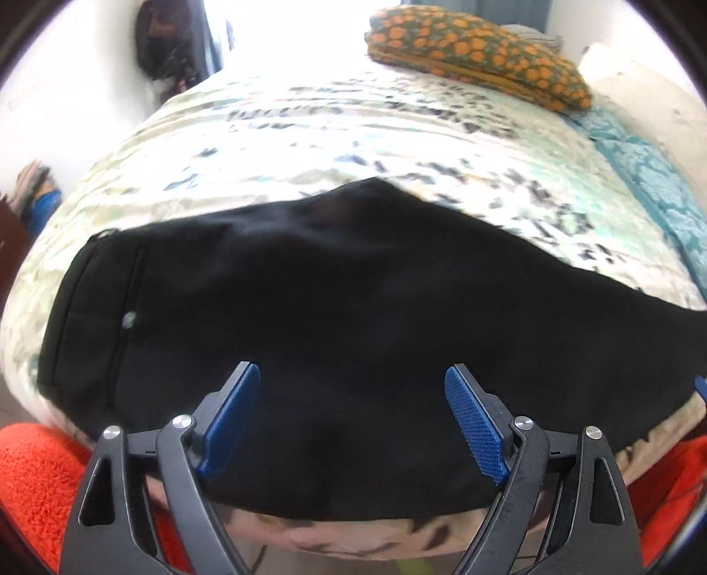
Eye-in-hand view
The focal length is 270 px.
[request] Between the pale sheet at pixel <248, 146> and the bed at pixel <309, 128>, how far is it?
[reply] roughly 4.0 inches
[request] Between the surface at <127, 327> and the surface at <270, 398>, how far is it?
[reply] roughly 5.1 inches
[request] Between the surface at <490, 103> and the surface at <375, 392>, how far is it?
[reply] roughly 34.7 inches
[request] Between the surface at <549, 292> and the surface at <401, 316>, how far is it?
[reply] roughly 5.5 inches
